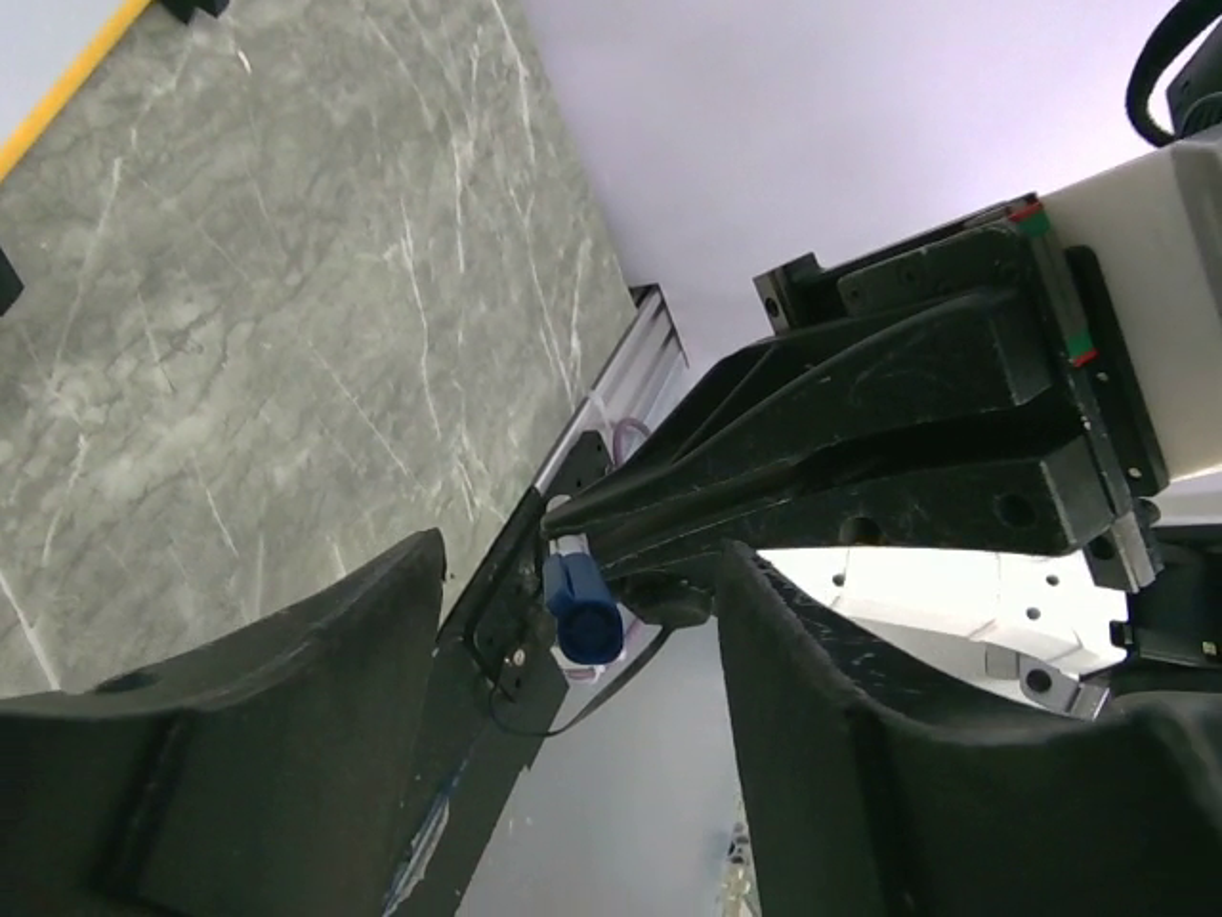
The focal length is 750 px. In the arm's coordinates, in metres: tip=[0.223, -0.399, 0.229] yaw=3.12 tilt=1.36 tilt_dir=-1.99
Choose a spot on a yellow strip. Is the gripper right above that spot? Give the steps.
Yellow strip: at (52, 104)
Where the gripper would land: (565, 553)
Error right in the image ≈ -0.039 m
Error up in the image ≈ 0.146 m
Image right, in the arm's axes = (cos(yaw), sin(yaw)) = (cos(3.12), sin(3.12)) = (-1.000, 0.022)
Image up, in the arm's axes = (-sin(yaw), cos(yaw)) = (-0.022, -1.000)
Move = error right × image right + error up × image up = -0.039 × (-1.000, 0.022) + 0.146 × (-0.022, -1.000) = (0.036, -0.147) m
Goal = tip + move = (0.223, -0.399) + (0.036, -0.147) = (0.259, -0.546) m
Length of the move = √(0.036² + (-0.147)²) = 0.151 m
Lined up (within 0.02 m)? 0.151 ≥ 0.02, so no
